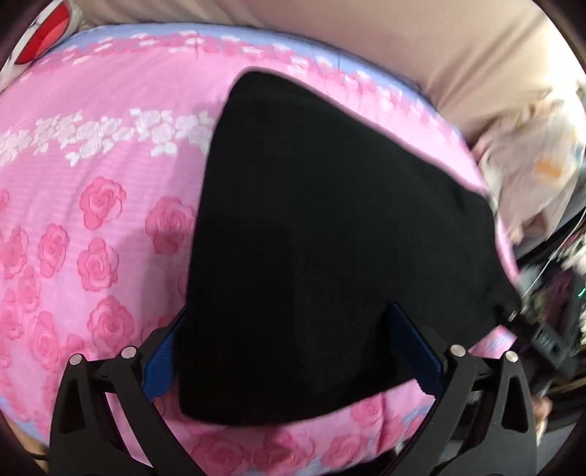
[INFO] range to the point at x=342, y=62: 39.9 cm.
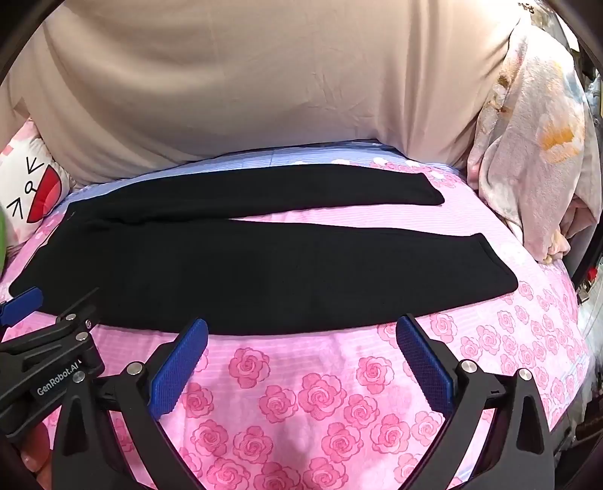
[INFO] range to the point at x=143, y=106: 32.6 cm.
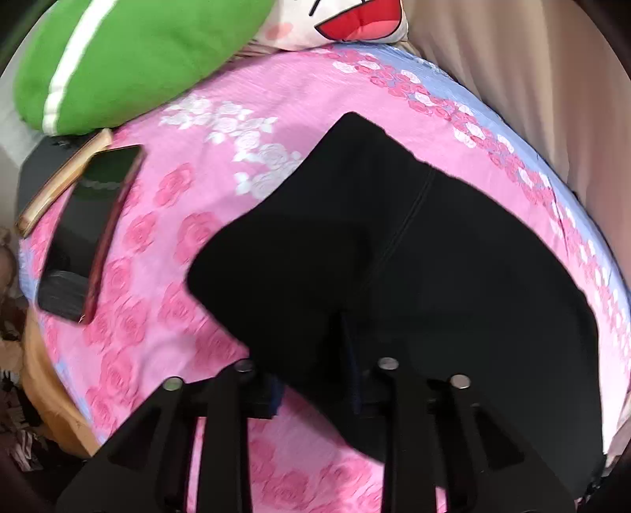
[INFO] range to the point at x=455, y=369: 12.7 cm.
